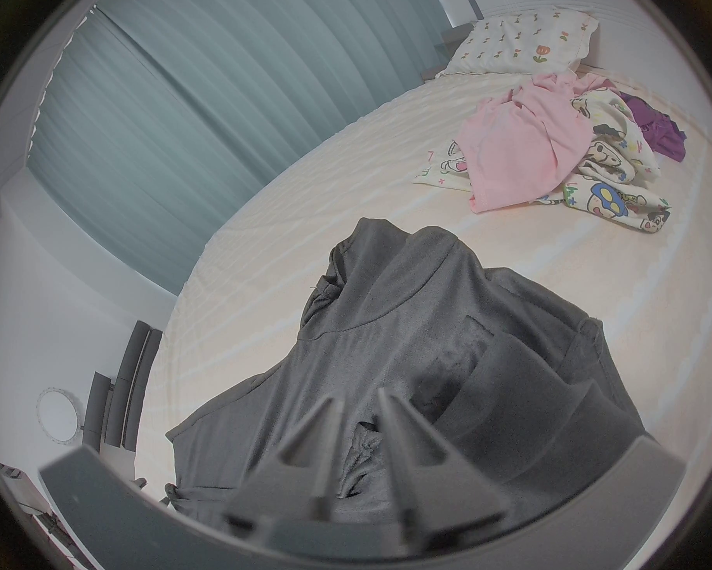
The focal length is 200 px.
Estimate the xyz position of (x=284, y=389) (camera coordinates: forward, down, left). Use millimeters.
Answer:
(184, 106, 72)

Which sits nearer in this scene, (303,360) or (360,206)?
(303,360)

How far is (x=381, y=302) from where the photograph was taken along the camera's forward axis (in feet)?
0.583

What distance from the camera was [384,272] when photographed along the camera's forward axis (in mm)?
187

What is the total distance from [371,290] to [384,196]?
6.98 inches

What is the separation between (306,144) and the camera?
111.6cm

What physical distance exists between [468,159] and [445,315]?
0.192 m

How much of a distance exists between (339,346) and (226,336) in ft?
0.879

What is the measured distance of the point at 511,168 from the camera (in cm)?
15.1

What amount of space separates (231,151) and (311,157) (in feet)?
2.448

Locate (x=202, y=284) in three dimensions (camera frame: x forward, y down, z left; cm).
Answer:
(63.8, -0.5, 57.3)

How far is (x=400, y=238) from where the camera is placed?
207 mm

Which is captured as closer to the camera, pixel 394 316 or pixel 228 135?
pixel 394 316

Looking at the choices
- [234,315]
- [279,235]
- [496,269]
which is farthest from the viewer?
[279,235]

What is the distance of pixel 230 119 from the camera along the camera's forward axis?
0.889m

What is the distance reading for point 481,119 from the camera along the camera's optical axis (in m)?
0.200

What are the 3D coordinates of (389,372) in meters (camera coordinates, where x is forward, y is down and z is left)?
(0.144, 0.067, -0.026)

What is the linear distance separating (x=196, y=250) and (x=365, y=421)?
6.756 feet

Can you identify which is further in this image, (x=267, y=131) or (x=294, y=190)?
(x=267, y=131)

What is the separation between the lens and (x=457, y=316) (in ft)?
0.453

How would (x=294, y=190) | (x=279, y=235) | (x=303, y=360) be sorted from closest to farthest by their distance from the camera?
(x=303, y=360), (x=279, y=235), (x=294, y=190)

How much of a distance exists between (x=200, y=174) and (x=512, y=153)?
5.523ft

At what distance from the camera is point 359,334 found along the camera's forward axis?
0.575 feet
